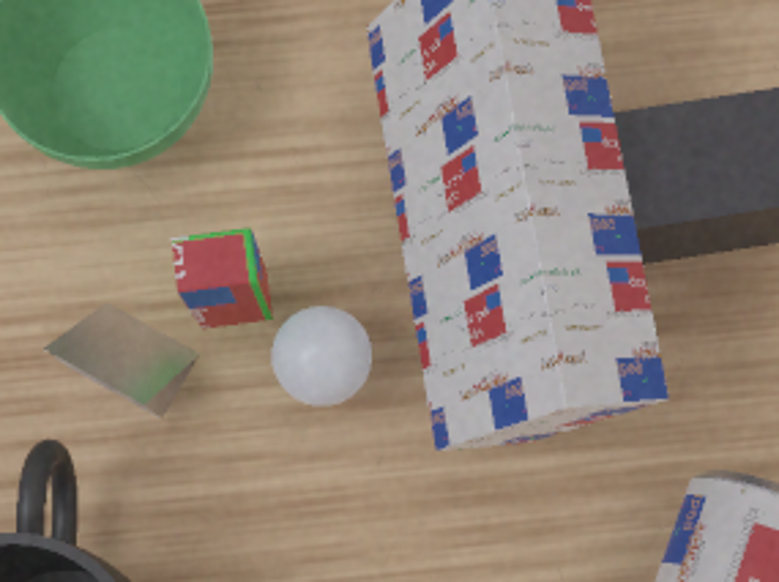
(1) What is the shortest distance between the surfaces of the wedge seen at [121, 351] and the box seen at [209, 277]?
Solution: 9 millimetres
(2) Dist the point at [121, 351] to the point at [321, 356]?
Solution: 83 millimetres
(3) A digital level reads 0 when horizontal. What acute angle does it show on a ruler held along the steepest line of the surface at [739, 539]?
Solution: 28°
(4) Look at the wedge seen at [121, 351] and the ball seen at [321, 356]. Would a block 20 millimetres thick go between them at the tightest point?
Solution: yes
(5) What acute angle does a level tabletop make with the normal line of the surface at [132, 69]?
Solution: 90°
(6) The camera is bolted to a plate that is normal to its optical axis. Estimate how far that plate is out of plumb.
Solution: 77°
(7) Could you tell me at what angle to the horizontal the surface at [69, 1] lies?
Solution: 61°
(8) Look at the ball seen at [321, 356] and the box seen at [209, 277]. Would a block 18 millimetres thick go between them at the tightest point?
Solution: no
